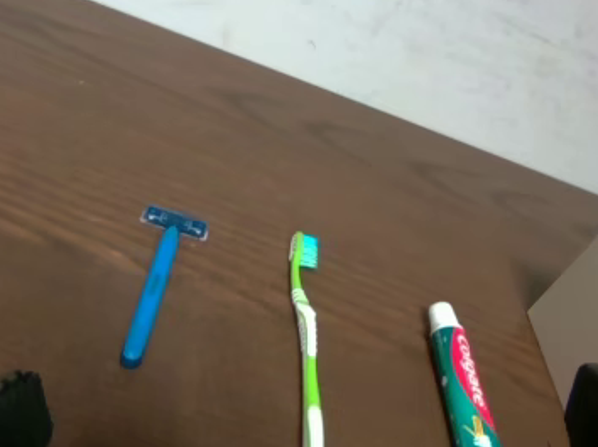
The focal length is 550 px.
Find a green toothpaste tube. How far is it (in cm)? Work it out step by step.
Location: (477, 444)
Opposite edges: (446, 412), (485, 400)
Size in the image = √((485 - 446)² + (412 - 400)²) = 41 px
Real size ≈ 2.3 cm
Depth = focal length × real size / size in the image = 550 × 2.3 / 41 = 30.9 cm
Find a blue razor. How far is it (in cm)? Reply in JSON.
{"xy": [164, 218], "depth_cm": 35.8}
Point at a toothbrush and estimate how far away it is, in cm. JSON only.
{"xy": [303, 243], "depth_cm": 37.7}
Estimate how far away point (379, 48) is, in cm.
58.4
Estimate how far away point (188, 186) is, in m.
0.40
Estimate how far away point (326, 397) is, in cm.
29.8
